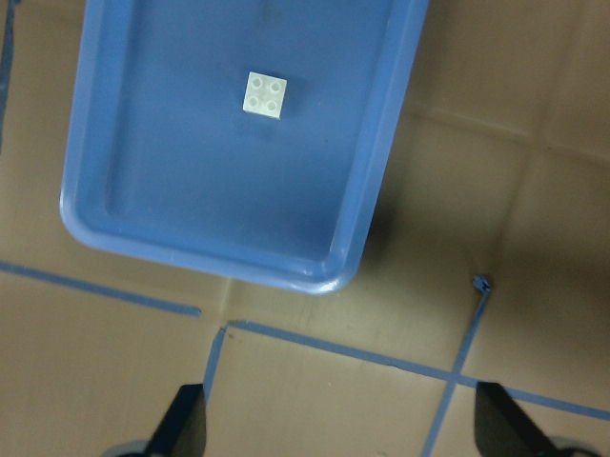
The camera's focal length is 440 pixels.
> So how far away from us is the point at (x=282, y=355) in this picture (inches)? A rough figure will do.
18 in
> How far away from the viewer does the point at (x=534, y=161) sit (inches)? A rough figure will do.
16 in
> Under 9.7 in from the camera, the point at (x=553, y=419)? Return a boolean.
false
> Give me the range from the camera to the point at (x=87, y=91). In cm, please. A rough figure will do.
35 cm
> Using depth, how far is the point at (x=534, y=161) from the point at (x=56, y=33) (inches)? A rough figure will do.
18 in
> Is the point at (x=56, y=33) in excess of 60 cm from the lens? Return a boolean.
false
